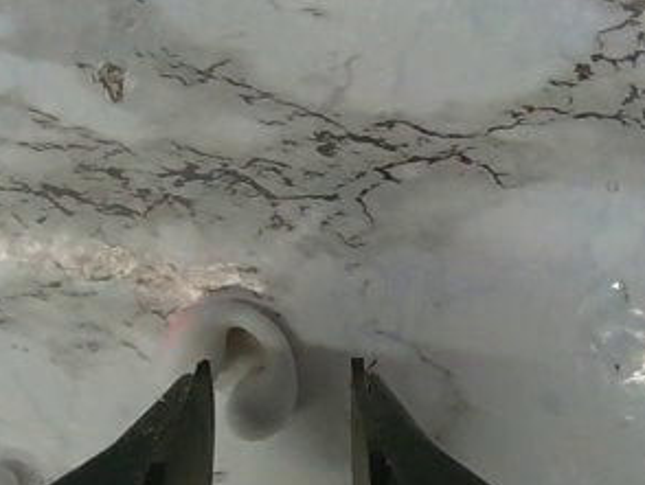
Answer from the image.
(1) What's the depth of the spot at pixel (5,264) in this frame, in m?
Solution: Around 0.173 meters
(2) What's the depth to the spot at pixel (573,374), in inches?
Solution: Around 6.1 inches
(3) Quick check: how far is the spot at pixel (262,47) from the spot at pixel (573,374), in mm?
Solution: Around 80 millimeters
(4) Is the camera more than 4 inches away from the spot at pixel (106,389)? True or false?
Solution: True
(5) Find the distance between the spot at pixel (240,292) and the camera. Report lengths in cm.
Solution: Around 16.4 centimeters
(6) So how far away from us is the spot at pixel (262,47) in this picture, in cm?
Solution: Around 15.3 centimeters
